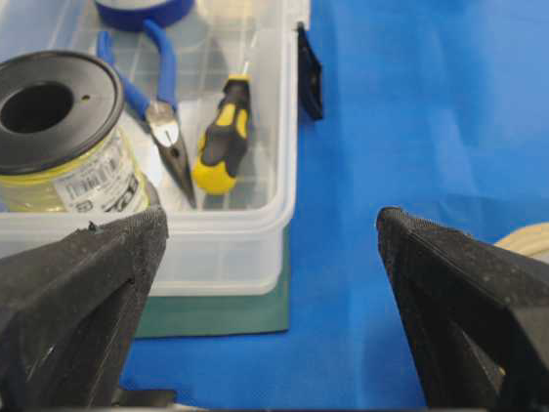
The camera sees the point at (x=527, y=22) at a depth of 461 mm.
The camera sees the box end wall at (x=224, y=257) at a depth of 293 mm.
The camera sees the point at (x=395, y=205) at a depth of 365 mm.
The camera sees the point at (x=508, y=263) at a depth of 115 mm.
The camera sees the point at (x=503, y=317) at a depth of 94 mm.
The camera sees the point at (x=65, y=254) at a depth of 120 mm.
